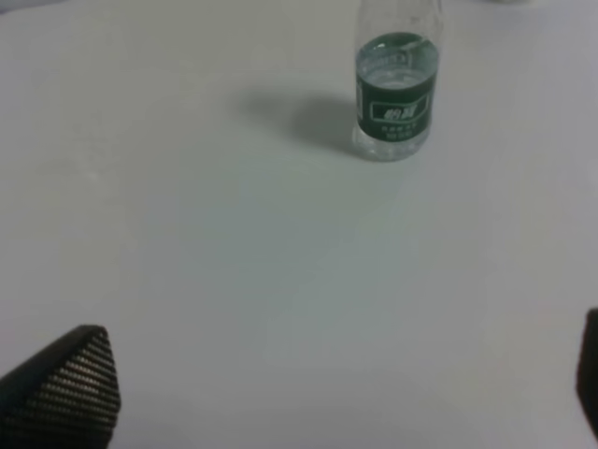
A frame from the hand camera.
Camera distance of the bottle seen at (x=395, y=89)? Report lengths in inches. 15.4 inches
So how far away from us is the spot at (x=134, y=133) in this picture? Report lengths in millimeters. 515 millimeters
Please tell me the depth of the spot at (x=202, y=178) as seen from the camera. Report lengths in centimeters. 47.1 centimeters
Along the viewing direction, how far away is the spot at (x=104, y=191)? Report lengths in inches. 18.7 inches
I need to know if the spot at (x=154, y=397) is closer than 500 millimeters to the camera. yes
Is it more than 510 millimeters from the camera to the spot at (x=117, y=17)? yes
